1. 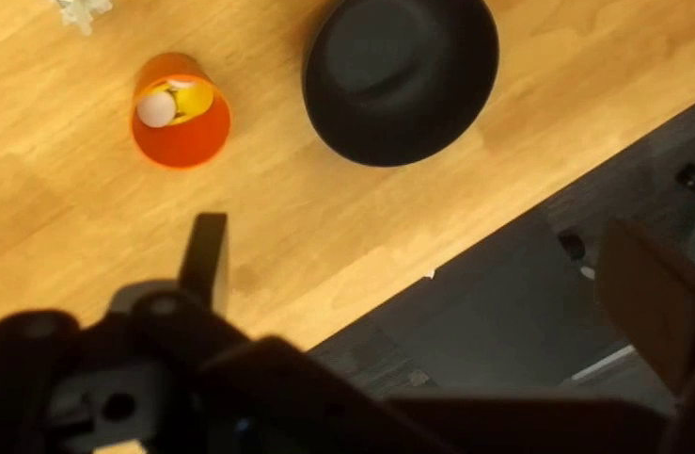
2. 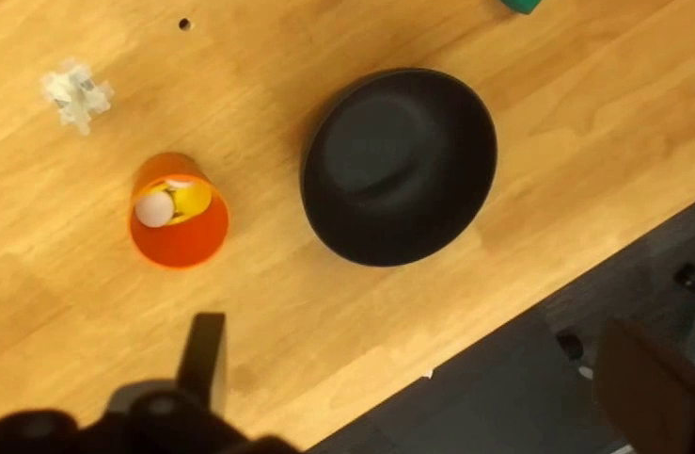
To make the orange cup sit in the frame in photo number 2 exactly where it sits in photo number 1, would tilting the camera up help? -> no
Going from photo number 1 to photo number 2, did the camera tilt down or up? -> up
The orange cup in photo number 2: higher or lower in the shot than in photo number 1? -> lower
